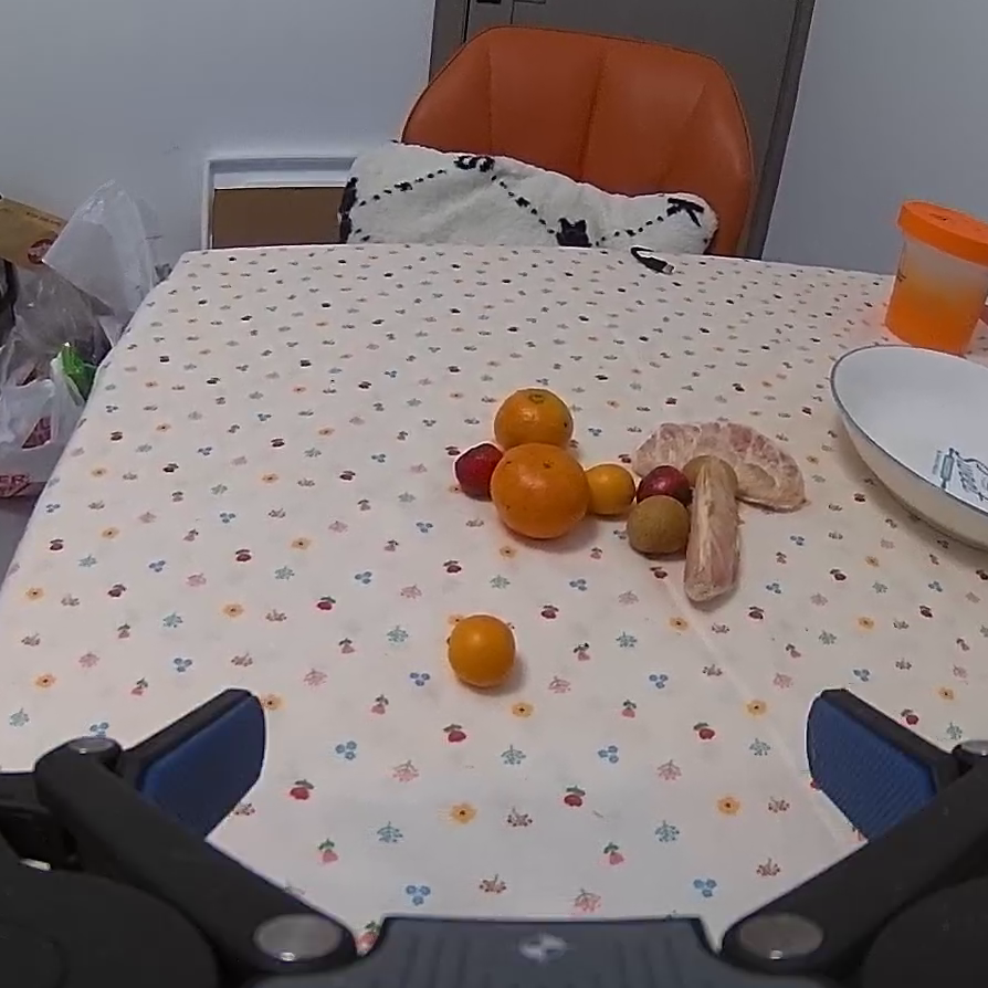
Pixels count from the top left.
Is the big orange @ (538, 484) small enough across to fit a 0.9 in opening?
no
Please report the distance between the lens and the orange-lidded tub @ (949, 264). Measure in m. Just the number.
0.568
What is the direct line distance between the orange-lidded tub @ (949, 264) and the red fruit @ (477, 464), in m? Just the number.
0.431
